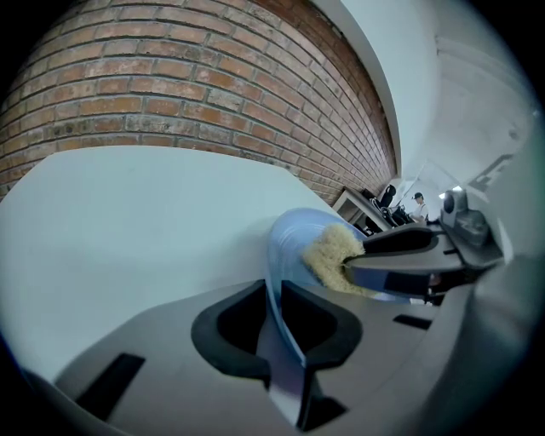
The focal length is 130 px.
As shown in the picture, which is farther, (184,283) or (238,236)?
(238,236)

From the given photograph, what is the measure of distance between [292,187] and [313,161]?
0.458 metres

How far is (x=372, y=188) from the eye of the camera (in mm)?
1593

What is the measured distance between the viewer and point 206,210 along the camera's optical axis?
0.163m

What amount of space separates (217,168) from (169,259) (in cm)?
23.9

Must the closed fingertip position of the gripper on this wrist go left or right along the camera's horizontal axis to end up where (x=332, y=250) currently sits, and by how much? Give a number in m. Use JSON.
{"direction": "right", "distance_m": 0.054}

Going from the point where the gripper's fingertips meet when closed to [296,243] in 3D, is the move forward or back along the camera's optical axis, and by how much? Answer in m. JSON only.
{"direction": "forward", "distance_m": 0.046}

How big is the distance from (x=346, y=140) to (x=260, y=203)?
843 millimetres

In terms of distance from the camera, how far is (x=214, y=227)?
5.84 inches

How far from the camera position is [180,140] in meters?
0.340

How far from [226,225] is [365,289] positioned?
0.174 meters

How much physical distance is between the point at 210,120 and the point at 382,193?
2.940 m

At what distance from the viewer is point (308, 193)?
388 millimetres

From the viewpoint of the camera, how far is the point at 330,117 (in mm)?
531

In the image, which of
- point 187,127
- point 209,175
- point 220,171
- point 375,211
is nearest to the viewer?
point 209,175

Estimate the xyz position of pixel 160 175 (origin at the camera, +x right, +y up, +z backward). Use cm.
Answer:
(-18.7, 7.2, -17.2)

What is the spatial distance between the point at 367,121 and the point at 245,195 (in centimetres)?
105.0

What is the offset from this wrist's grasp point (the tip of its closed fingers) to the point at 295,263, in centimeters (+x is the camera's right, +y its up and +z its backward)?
(2.0, 0.2, -2.9)

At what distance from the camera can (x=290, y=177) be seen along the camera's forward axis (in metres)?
0.449

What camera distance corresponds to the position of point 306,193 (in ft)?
1.254

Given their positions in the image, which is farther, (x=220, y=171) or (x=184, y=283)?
(x=220, y=171)

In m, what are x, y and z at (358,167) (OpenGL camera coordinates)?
(0.799, 0.469, -1.001)

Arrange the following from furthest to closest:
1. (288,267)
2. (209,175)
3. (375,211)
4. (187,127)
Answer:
(375,211), (187,127), (209,175), (288,267)

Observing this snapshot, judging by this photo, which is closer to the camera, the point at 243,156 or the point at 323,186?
the point at 243,156

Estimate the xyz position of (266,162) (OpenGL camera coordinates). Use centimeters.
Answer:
(-2.5, 26.1, -56.7)

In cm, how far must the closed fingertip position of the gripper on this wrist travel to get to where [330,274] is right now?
5.4

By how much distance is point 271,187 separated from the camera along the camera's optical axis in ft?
1.013
